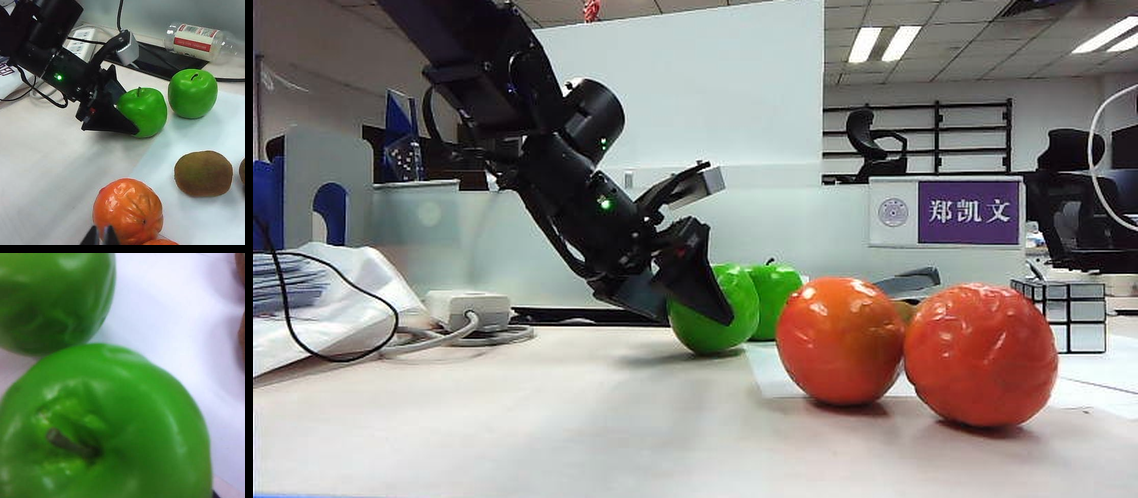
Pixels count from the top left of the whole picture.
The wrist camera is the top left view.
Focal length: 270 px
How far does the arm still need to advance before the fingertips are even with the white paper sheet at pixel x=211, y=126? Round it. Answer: ~31 cm.
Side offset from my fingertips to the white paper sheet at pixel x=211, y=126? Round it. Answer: 14 cm to the right.
